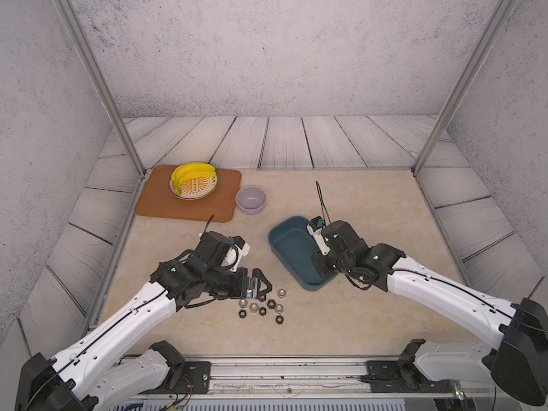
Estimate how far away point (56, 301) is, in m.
0.77
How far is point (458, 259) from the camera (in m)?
1.01
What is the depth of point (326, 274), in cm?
72.2
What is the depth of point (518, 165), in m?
0.78
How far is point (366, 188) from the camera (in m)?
1.18
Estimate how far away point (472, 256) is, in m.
0.95
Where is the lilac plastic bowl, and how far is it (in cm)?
(250, 200), 109.0 cm
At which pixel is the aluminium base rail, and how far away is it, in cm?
(230, 377), 75.7 cm
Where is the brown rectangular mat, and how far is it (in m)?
(156, 198), 1.129 m
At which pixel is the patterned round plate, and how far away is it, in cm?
(196, 188), 115.8 cm
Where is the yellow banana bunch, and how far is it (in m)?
(181, 173), 1.151 m
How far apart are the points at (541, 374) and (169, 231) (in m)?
0.97
